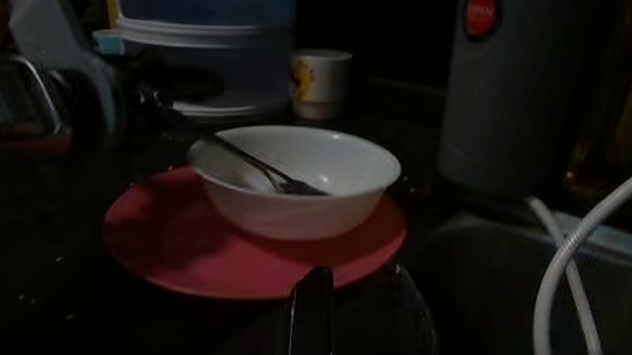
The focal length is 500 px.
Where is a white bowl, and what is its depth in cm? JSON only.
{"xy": [343, 166], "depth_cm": 40.6}
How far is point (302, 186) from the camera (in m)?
0.412
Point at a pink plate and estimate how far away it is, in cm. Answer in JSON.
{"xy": [167, 236], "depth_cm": 35.9}
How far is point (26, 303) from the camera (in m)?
0.293
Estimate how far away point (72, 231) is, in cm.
36.9
